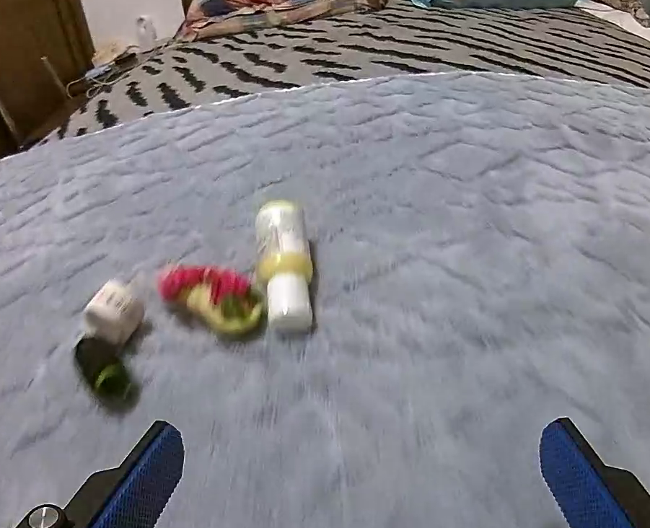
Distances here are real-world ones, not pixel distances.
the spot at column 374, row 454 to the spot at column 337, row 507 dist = 2.7 cm
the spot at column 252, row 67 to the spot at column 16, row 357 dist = 74.9 cm
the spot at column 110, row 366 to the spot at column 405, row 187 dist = 23.3 cm
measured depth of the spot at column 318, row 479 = 16.3 cm
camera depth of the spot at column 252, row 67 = 84.2 cm
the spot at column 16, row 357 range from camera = 25.8 cm
